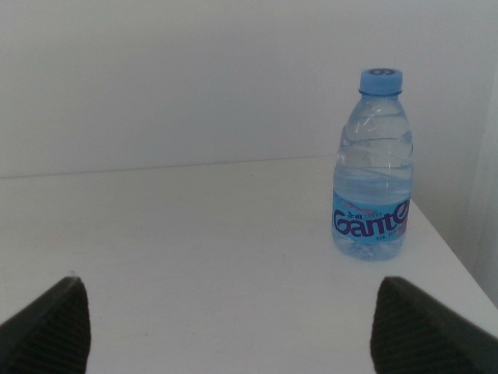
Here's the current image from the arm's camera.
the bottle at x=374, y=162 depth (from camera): 14.9 in
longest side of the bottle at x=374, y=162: 6.3 in
